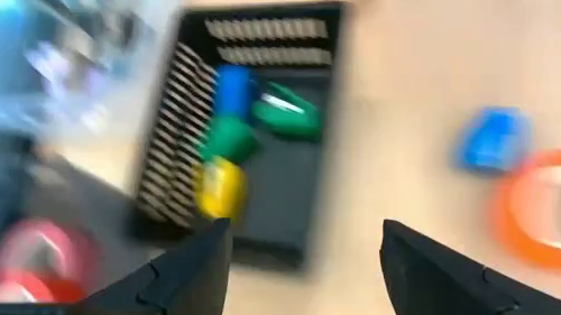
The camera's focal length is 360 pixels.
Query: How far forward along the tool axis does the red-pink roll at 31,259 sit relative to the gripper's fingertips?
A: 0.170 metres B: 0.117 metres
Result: B
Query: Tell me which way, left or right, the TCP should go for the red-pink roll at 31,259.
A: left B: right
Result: A
